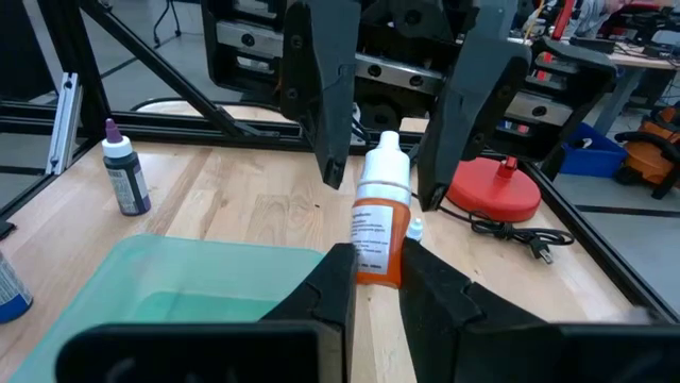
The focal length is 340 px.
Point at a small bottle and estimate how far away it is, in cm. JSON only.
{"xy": [121, 160], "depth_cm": 37.7}
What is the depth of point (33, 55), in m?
2.40
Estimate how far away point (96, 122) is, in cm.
54.0
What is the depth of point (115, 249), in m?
0.29
